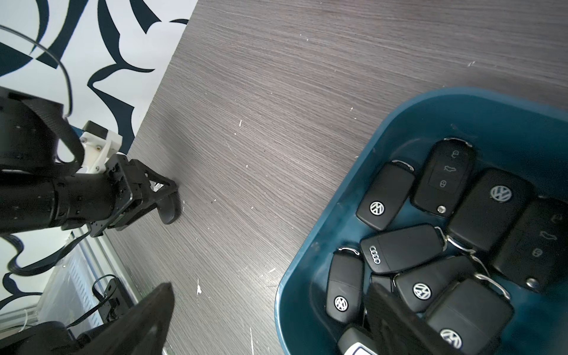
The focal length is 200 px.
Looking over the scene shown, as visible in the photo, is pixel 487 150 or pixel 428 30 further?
pixel 428 30

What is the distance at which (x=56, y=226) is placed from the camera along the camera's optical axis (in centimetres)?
20.8

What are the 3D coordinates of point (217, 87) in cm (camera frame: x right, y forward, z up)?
(-10.6, 35.9, 15.4)

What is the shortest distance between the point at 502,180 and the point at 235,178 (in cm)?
28.7

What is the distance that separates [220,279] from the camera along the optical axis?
0.294 meters

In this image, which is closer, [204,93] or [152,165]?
[204,93]

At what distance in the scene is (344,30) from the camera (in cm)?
26.3

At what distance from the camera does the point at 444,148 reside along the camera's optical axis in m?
0.177

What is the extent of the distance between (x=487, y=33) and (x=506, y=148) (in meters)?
0.120

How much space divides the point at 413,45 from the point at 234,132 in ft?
0.833

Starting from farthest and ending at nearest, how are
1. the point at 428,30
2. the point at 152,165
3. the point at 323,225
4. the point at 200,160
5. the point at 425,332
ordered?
1. the point at 152,165
2. the point at 200,160
3. the point at 428,30
4. the point at 323,225
5. the point at 425,332

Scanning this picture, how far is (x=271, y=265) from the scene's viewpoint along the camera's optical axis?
26.2cm

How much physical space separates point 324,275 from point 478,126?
18.6 cm

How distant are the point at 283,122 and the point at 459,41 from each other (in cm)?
20.4

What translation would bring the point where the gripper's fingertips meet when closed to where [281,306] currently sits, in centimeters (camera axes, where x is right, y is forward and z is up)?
(0.4, 7.5, -5.2)

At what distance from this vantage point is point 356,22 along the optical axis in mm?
257

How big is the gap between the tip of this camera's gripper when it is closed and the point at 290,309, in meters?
0.108

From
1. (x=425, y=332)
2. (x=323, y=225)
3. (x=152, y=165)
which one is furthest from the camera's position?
(x=152, y=165)

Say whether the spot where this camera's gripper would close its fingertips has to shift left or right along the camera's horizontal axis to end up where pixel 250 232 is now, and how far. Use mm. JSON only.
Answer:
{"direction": "left", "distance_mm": 38}

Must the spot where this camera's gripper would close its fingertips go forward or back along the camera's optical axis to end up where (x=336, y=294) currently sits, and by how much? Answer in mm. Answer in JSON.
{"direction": "forward", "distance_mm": 101}

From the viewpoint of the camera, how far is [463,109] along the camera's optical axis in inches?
5.94

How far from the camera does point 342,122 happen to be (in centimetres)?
24.7

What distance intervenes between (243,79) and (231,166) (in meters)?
0.139

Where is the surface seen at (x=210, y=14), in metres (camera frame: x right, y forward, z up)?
(-0.134, 0.405, 0.312)

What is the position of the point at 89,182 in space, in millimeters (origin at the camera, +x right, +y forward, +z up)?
(-220, 233, -4)

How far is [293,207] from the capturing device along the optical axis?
260 millimetres

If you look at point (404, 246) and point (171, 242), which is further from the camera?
point (171, 242)
